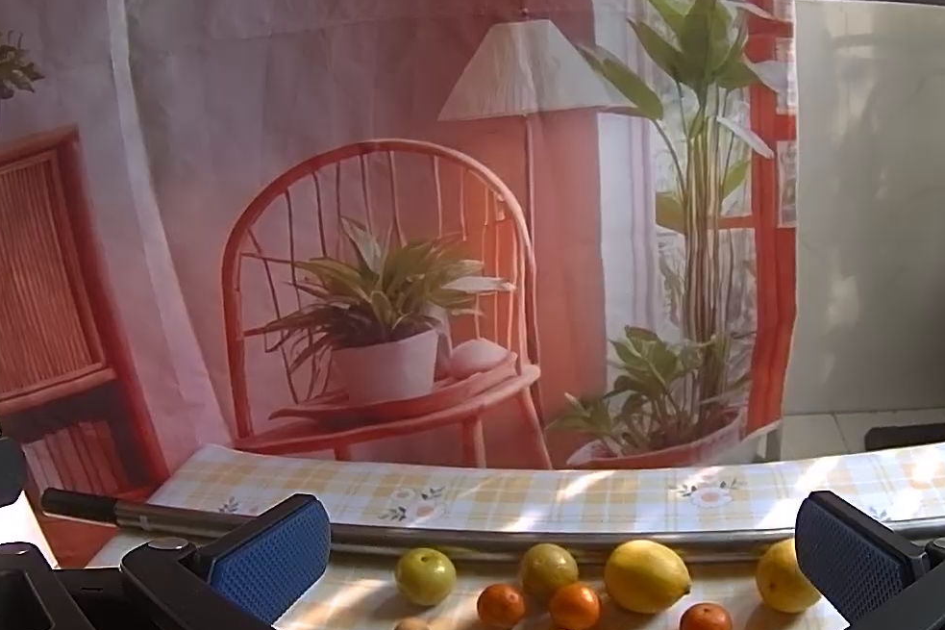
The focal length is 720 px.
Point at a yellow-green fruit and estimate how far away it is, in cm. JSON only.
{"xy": [645, 575], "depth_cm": 49.3}
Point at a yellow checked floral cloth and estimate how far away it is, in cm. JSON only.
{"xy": [346, 618], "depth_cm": 51.8}
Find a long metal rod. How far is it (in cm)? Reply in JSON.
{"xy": [154, 519], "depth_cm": 61.1}
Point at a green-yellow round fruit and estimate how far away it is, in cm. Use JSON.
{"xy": [427, 575], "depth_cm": 51.7}
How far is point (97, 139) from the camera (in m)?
0.644
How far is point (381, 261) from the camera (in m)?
0.853
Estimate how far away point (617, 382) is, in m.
1.097
